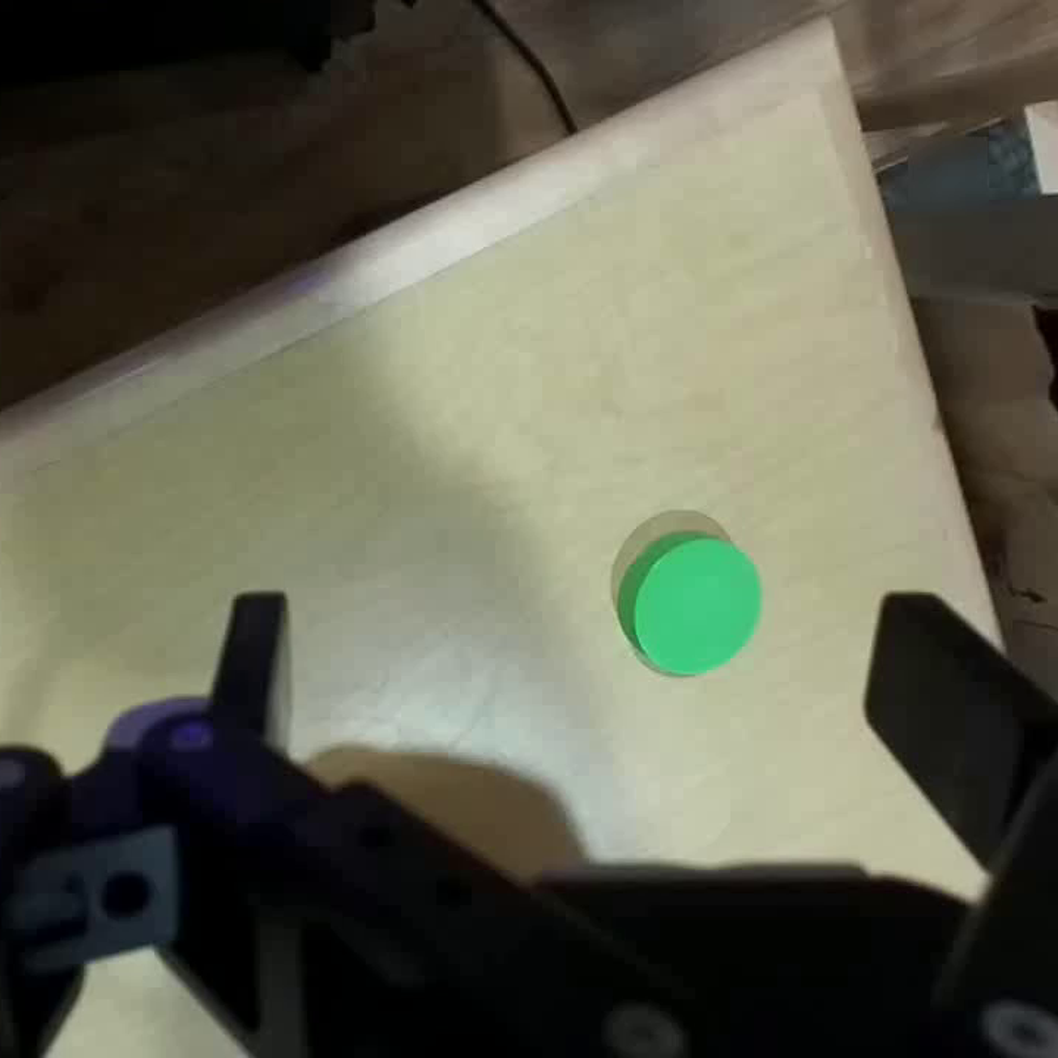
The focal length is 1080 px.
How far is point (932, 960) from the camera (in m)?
0.087
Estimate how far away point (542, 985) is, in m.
0.073
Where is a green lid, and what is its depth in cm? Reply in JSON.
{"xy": [697, 606], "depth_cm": 53.1}
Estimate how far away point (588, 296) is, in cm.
49.8
